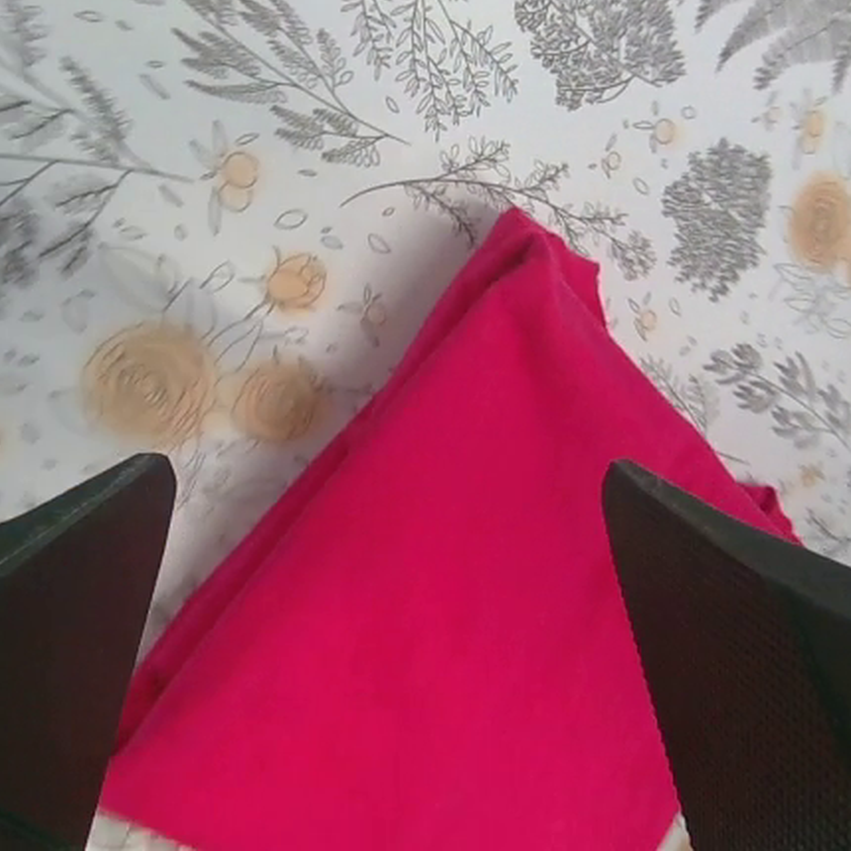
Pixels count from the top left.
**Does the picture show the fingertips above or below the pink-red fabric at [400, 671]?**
above

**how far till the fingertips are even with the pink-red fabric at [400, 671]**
0.3 in

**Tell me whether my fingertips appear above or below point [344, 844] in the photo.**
above

